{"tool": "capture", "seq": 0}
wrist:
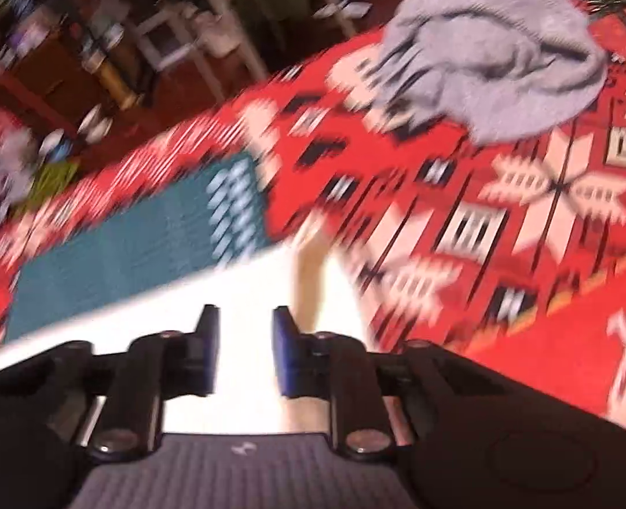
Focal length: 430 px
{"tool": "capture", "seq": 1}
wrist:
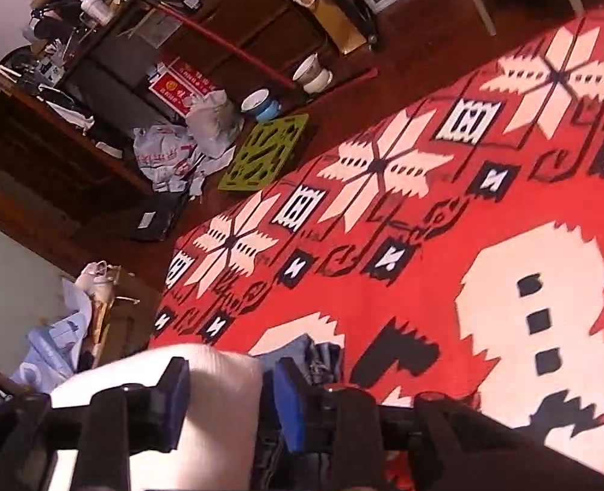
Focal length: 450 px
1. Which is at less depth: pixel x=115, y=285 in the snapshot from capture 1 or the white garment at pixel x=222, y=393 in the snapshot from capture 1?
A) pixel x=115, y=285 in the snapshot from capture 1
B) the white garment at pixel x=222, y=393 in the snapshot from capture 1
B)
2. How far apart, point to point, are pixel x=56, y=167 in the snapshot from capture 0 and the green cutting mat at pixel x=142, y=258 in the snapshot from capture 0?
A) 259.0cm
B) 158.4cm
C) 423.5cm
B)
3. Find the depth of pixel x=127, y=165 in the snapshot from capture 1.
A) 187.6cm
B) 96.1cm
A)
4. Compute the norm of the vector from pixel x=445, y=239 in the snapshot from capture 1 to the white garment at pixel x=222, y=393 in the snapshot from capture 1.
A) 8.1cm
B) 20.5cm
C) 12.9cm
C)
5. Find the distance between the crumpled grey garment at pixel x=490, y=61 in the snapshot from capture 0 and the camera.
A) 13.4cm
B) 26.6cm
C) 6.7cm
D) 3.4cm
B)
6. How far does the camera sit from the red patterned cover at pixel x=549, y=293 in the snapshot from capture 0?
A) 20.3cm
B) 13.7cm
A)
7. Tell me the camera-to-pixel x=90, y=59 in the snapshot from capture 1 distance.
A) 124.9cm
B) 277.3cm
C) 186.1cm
C)
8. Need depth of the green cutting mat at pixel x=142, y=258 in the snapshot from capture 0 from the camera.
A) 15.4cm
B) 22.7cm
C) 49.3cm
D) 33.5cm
D)
